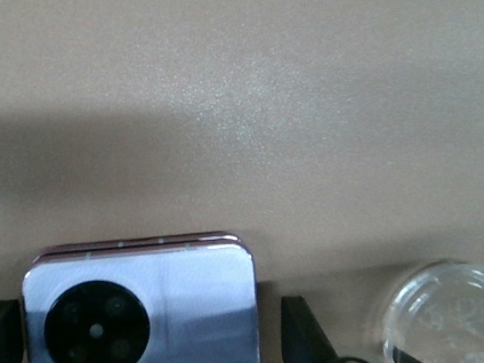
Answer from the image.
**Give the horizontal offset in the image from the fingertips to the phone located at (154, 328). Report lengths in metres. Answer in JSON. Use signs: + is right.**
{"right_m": 0.002}

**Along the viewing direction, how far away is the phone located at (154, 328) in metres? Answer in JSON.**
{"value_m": 0.140}

